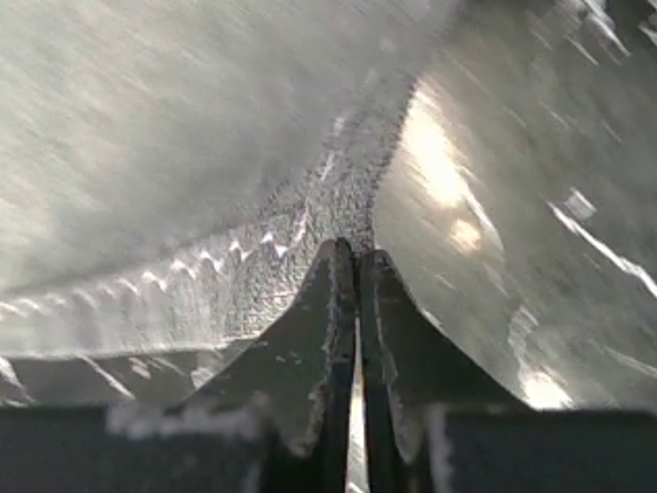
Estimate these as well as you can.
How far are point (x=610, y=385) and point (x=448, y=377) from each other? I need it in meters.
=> approx 0.205 meters
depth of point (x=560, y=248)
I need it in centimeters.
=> That's 25.0 centimeters.
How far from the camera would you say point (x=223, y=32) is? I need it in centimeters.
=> The camera is 24.8 centimeters from point (x=223, y=32).
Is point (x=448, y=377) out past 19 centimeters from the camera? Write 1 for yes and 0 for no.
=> 0
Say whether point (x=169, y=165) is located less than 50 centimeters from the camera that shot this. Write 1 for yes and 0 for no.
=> 1
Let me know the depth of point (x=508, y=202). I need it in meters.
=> 0.248 meters, roughly.
